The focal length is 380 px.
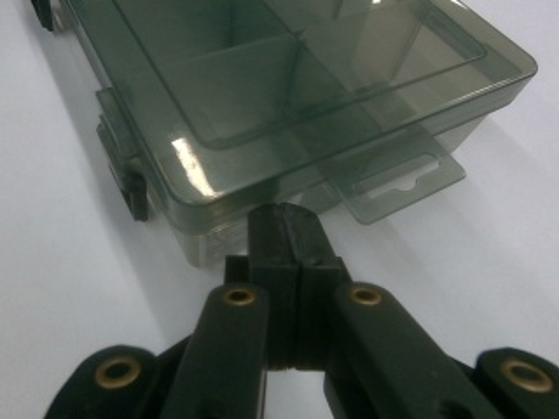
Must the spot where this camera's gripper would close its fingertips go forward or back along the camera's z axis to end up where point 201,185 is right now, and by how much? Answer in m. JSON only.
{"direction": "back", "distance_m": 0.021}

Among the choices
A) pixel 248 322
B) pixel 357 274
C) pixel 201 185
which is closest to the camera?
pixel 248 322

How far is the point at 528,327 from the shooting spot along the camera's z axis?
138 millimetres

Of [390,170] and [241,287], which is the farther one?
[390,170]

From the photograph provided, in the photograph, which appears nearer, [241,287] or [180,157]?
[241,287]

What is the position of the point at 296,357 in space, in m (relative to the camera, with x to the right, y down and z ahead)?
(0.003, 0.030, 0.077)

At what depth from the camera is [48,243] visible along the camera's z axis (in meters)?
0.122

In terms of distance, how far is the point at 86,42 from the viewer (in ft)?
0.393

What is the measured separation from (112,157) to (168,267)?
40mm

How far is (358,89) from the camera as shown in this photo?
4.79 inches

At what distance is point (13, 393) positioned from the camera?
9.8 cm

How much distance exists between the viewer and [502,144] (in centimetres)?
18.5

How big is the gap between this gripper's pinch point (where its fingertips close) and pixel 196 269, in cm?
3.3

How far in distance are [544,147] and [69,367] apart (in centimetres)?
21.5

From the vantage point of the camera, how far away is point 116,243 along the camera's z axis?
0.127m

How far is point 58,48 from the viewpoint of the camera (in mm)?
171

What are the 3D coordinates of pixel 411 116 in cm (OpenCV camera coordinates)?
(3.9, -2.8, 11.9)

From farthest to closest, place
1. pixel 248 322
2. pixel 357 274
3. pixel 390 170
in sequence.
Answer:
pixel 357 274 → pixel 390 170 → pixel 248 322

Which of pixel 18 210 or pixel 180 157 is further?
pixel 18 210

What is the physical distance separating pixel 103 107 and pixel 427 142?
98 mm

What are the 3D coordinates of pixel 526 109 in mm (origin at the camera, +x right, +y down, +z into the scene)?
(123, -50, 201)

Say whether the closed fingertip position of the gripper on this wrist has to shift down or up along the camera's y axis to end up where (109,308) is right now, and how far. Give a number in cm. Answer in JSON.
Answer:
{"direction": "down", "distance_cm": 2.5}

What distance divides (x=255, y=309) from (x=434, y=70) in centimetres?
10.8

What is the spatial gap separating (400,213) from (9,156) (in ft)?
0.505

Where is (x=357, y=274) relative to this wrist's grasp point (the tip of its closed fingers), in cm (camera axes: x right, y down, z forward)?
(2.9, 1.7, 2.4)

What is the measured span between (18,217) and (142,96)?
67mm

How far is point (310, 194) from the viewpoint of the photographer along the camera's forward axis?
0.370ft
